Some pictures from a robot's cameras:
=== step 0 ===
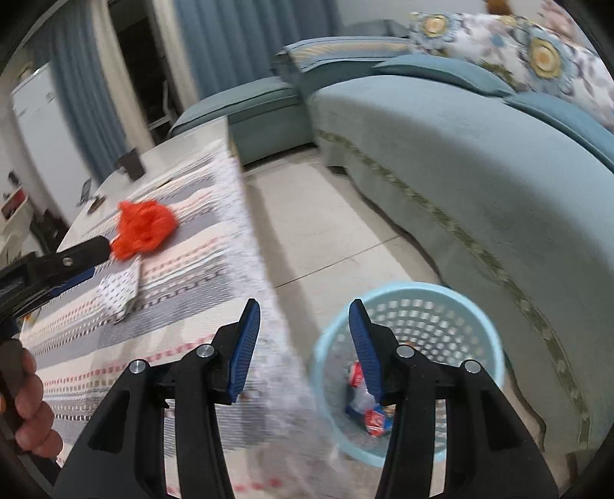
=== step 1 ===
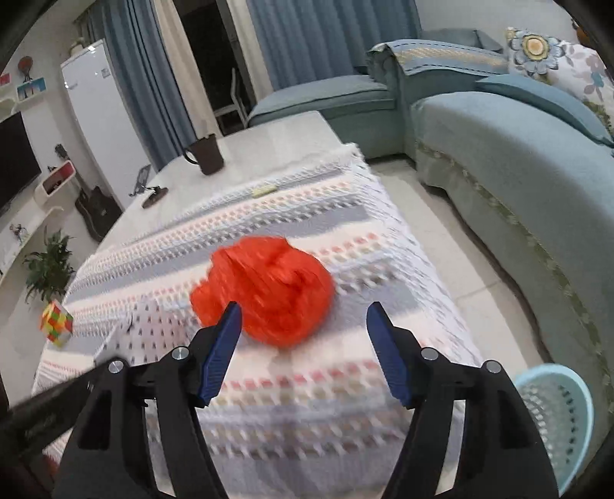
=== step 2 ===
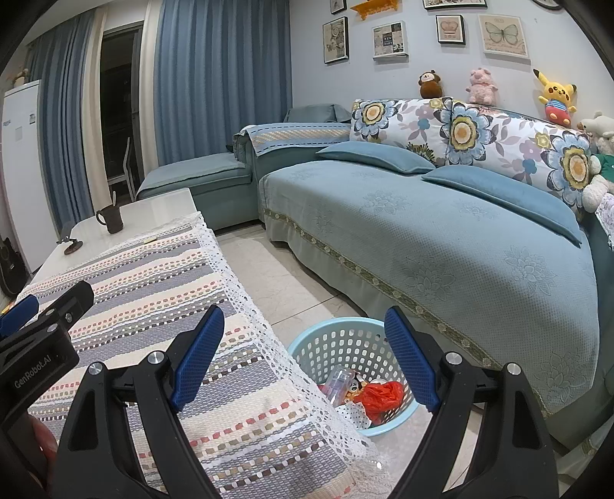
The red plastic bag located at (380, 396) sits 38 cm from the camera.
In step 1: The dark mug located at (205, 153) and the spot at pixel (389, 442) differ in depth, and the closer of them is the spot at pixel (389, 442).
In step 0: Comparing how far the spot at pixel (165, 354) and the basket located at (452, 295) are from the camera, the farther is the basket located at (452, 295).
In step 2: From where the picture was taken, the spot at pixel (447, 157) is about 91 cm away.
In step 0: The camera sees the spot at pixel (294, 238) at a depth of 83 cm.
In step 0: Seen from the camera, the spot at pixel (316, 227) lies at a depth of 85 cm.
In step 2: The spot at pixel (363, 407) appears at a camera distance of 38 cm.
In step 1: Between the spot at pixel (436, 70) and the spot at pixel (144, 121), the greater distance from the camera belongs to the spot at pixel (144, 121).
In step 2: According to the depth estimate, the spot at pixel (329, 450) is 16 cm from the camera.
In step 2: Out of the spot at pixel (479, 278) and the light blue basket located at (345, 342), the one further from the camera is the light blue basket located at (345, 342).
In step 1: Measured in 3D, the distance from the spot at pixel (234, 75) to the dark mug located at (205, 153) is 271 cm.
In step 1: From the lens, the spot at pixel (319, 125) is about 63 cm away.
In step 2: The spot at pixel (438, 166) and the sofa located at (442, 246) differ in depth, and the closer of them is the sofa located at (442, 246).
